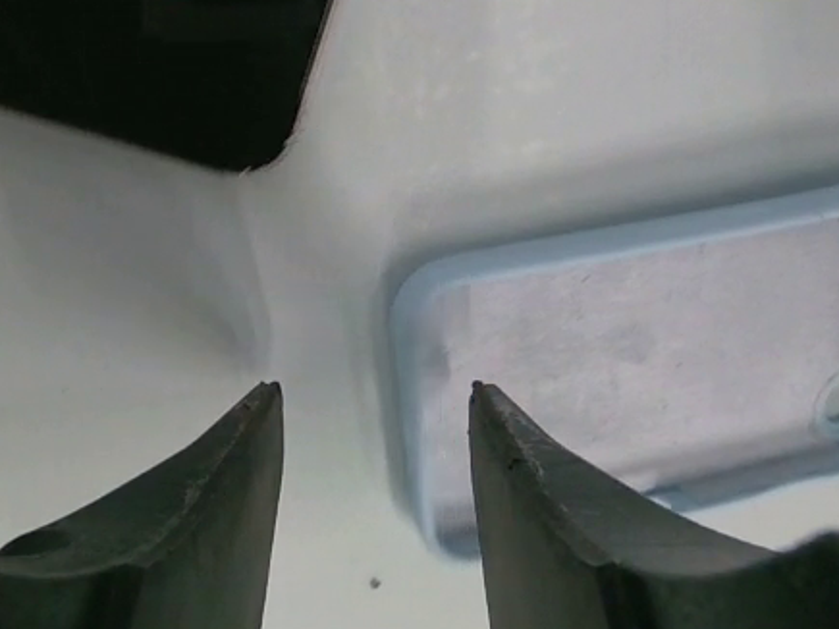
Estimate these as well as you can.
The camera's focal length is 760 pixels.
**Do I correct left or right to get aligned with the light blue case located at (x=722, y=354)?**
Right.

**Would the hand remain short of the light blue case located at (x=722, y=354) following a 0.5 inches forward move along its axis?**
Yes.

